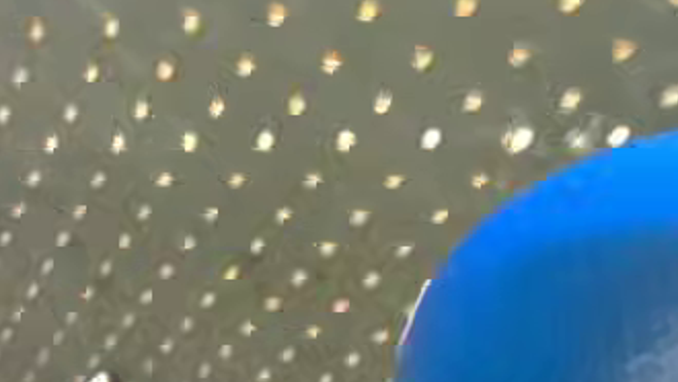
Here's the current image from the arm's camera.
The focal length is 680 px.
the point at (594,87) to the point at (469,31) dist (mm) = 35
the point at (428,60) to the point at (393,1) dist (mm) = 18
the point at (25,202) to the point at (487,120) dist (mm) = 165
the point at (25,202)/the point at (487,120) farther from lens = point at (25,202)
